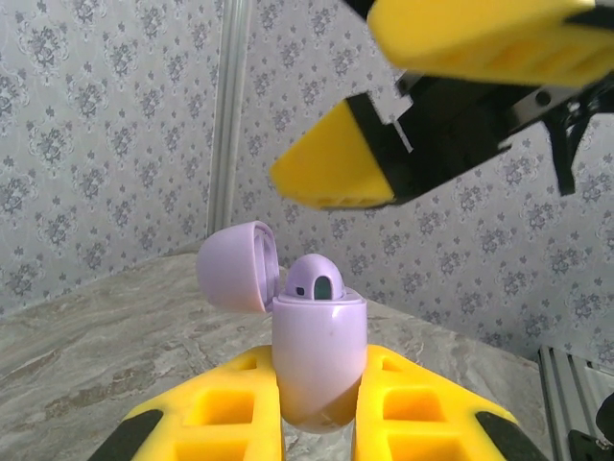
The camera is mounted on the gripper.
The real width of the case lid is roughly 19 mm.
